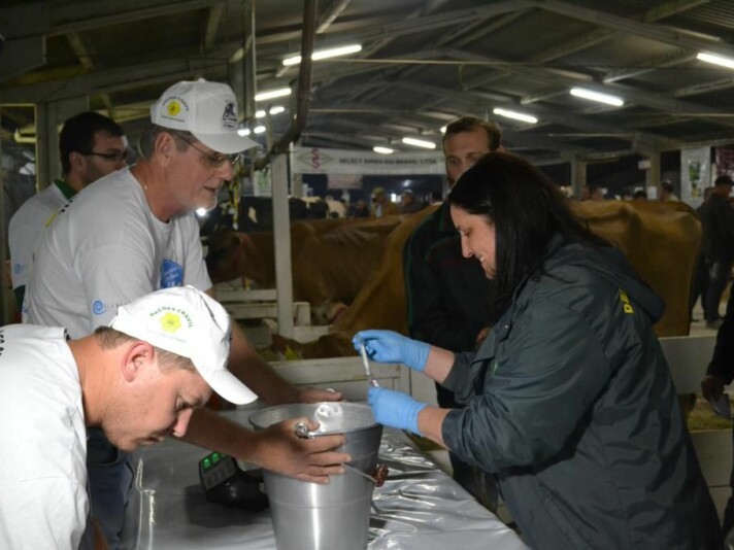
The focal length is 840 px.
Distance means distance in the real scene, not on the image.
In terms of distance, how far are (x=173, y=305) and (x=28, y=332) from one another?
253 mm

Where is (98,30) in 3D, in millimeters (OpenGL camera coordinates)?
(-2747, 2505, -8546)

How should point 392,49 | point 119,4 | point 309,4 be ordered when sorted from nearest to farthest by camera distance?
point 309,4 < point 119,4 < point 392,49

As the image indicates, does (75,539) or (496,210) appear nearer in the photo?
(75,539)

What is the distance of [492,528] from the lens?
6.12ft

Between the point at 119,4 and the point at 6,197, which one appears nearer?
the point at 119,4

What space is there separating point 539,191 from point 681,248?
22.5ft

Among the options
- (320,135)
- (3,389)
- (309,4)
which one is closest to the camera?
(3,389)

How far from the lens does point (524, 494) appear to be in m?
1.87

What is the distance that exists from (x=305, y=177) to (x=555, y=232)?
829 inches

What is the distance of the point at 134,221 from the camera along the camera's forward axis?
2146 mm

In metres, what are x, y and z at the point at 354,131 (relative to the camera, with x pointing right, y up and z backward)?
(-0.40, 4.47, -26.06)

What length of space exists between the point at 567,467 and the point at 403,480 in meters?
0.55

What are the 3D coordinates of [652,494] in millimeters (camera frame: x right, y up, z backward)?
(594, -459, -1759)

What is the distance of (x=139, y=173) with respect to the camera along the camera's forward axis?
236cm

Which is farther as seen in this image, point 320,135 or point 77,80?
point 320,135

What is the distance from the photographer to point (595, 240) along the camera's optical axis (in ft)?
6.21

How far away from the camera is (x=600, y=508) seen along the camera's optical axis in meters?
1.76

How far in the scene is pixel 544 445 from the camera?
1.71 metres

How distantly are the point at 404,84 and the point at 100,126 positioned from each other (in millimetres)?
14402

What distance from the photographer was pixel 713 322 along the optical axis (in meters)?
11.0

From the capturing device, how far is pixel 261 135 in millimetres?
19559

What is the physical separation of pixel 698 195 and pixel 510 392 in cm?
1799
